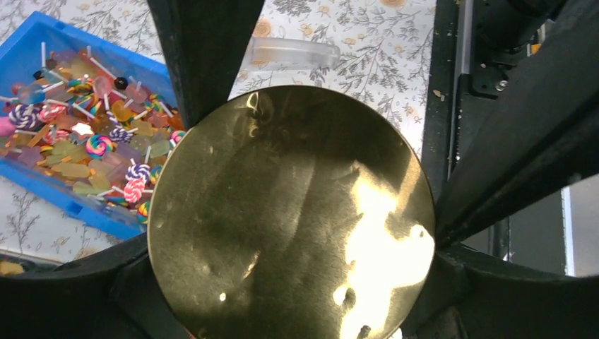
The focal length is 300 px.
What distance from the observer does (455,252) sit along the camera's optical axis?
3.38 inches

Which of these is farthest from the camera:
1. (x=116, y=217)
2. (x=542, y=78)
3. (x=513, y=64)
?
(x=513, y=64)

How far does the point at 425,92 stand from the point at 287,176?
365 mm

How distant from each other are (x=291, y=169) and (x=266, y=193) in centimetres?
1.0

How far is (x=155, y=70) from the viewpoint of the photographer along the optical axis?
11.10 inches

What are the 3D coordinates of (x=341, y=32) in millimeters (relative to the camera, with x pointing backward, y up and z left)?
(-431, 199, -58)

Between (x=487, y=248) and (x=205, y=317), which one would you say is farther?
(x=487, y=248)

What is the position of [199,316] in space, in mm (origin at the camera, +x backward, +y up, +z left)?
(-75, -35, 25)

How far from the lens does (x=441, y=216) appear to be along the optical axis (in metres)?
0.09

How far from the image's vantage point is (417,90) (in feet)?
1.30

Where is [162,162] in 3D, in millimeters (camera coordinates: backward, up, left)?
(-322, 11, 147)

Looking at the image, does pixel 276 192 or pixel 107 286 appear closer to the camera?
pixel 107 286

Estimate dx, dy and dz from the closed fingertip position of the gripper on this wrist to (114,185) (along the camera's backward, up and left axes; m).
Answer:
(-0.168, 0.005, 0.194)

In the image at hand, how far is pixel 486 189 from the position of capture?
67 mm

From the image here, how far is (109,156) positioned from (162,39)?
31.0 centimetres

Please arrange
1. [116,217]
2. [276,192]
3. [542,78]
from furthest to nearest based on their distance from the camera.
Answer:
[116,217], [276,192], [542,78]

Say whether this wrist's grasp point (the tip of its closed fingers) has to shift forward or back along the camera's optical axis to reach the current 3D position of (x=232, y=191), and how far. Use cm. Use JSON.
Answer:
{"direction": "back", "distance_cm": 6.3}

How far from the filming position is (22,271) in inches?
11.11

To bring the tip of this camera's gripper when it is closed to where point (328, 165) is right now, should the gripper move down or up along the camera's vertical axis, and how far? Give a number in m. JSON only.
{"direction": "up", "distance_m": 0.021}

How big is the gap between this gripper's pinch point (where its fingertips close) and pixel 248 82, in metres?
0.30

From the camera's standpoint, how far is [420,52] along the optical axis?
415mm

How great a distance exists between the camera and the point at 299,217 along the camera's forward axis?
84 millimetres

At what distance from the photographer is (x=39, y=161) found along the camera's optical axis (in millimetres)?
312

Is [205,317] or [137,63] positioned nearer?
[205,317]

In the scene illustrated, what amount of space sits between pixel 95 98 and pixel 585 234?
0.55 m
